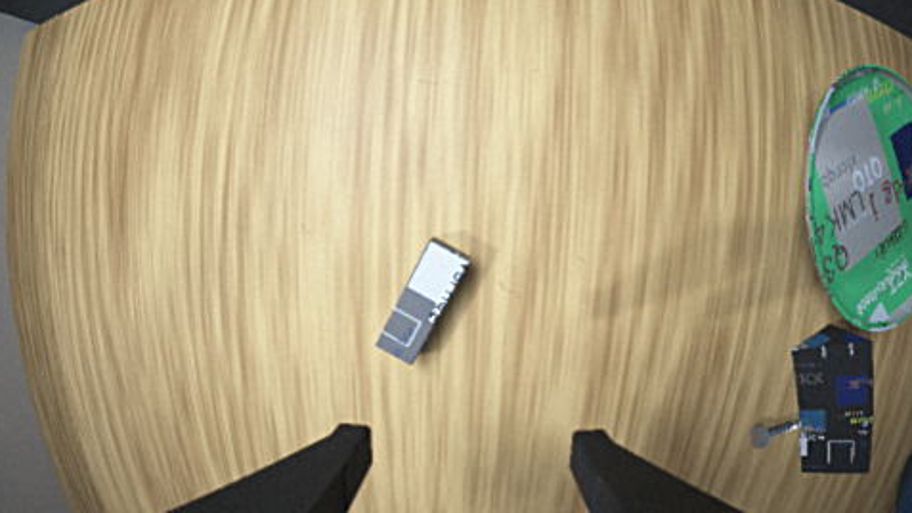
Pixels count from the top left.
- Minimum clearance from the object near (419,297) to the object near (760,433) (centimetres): 19.1
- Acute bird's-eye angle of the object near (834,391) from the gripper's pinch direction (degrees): 65
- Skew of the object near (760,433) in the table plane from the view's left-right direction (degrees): 8
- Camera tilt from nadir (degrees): 9
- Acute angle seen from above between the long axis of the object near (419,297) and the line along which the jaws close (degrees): 63
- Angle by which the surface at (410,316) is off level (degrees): 0
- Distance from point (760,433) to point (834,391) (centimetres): 5.4
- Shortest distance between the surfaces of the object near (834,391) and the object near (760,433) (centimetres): 0.7
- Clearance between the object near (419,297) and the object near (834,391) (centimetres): 19.1
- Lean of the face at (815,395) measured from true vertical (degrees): 41
